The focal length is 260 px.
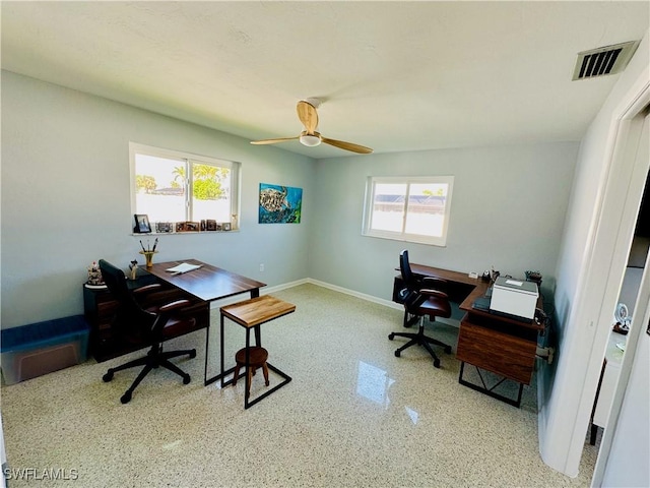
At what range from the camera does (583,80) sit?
5.31 ft

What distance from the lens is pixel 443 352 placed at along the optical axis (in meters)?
2.94

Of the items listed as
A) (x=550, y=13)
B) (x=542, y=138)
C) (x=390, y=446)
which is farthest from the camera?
(x=542, y=138)

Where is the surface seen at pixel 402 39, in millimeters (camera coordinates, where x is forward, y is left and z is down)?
(1349, -400, -1055)

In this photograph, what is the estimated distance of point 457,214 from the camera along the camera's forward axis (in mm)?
3557

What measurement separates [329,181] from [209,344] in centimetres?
323

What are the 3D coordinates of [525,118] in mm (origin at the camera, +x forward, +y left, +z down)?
(2291, -1756, -1098)

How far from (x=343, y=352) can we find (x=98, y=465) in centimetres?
200

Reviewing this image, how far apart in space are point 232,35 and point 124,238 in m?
2.40

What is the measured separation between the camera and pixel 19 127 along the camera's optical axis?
212 cm

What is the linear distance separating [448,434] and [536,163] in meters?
2.99

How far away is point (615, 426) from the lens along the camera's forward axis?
1.18 m

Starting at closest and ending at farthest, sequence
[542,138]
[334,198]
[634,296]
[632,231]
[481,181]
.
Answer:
1. [632,231]
2. [634,296]
3. [542,138]
4. [481,181]
5. [334,198]

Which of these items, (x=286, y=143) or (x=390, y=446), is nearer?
(x=390, y=446)

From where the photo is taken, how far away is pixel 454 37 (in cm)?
131

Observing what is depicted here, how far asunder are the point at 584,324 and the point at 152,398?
2920 mm

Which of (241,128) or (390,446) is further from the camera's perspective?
(241,128)

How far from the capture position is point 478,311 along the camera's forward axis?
2221 millimetres

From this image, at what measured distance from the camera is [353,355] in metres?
2.77

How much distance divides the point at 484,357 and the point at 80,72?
3.91 meters

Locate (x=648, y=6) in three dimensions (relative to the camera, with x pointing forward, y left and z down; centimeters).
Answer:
(105, -130, -95)

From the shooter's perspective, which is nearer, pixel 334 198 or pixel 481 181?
pixel 481 181

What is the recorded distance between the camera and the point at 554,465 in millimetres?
1626
